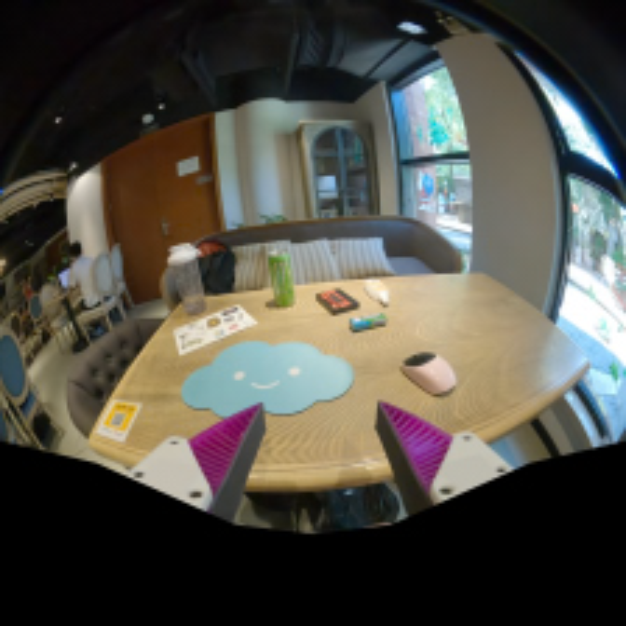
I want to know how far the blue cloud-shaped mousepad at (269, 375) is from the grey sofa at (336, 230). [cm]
140.3

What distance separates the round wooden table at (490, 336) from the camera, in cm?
45.5

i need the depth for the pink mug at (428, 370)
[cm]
36.3

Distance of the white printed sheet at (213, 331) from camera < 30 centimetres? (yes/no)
No.

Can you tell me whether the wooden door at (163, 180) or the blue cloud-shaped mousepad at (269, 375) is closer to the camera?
blue cloud-shaped mousepad

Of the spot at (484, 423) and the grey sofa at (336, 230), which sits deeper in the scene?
grey sofa at (336, 230)

